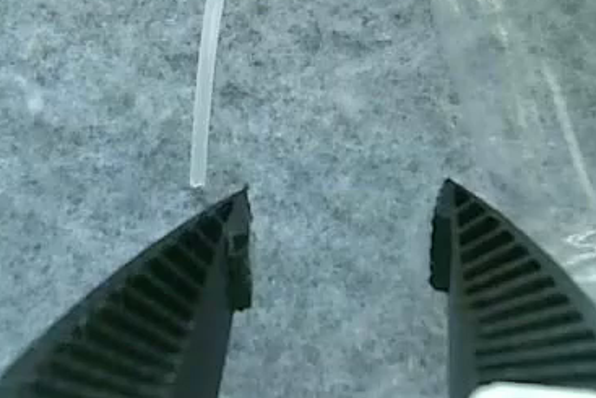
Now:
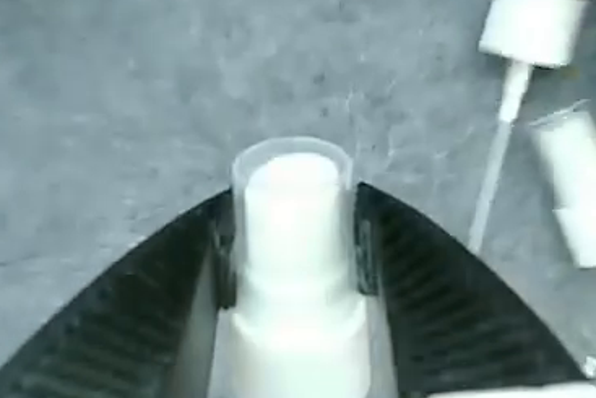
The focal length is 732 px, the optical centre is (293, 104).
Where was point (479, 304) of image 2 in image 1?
on the gripper
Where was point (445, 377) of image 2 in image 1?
on the gripper
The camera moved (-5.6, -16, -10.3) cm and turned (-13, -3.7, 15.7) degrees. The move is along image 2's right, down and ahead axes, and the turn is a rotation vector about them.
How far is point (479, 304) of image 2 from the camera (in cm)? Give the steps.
In image 1: it moves with the camera, so can't triangulate
Depth by eye ≈ 9.8 cm
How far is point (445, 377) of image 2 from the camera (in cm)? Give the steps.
In image 1: it moves with the camera, so can't triangulate
Depth by eye ≈ 8.6 cm
